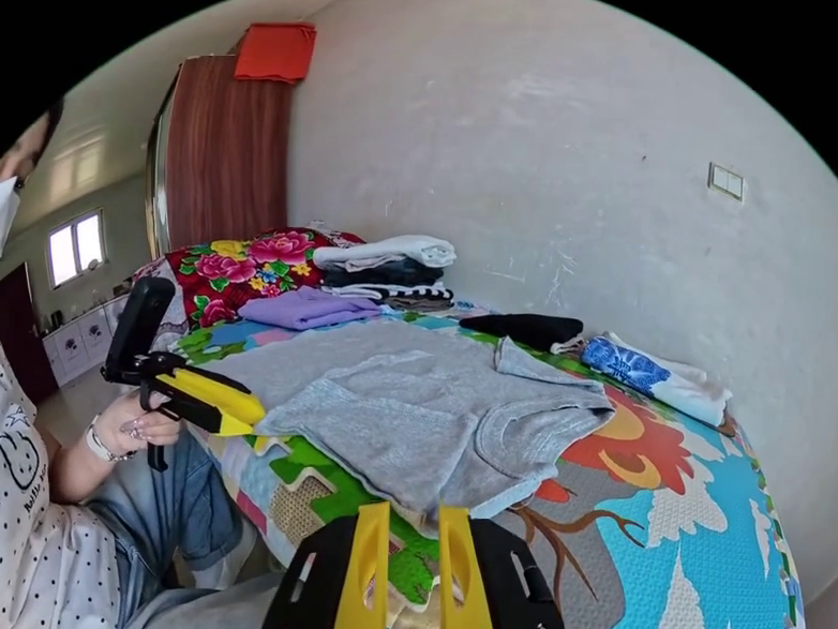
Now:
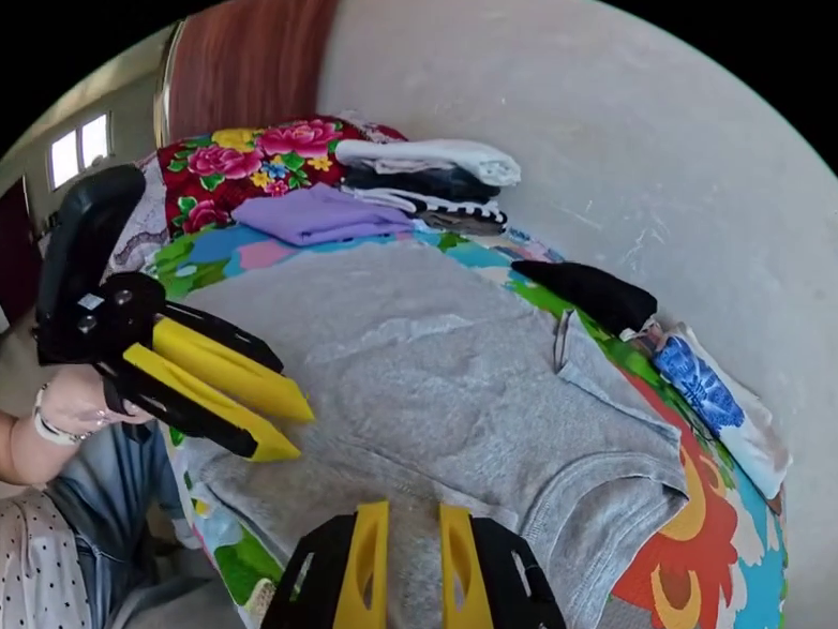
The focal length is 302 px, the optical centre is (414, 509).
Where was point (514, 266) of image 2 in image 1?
[462, 323]
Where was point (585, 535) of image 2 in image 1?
[526, 428]
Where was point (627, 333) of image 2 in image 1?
[556, 346]
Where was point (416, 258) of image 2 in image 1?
[389, 328]
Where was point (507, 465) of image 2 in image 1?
[462, 406]
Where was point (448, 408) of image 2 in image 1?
[420, 388]
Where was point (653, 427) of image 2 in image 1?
[578, 385]
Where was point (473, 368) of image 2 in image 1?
[435, 371]
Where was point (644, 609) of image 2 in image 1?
[599, 469]
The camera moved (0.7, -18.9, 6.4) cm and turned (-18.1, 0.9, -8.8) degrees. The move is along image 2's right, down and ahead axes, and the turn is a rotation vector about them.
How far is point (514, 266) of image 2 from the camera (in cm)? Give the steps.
Same point in image 1: (462, 323)
Lens distortion: too large to triangulate
Estimated depth ≈ 50.3 cm
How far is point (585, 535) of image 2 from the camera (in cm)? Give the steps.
Same point in image 1: (526, 428)
Lens distortion: too large to triangulate
Estimated depth ≈ 22.1 cm
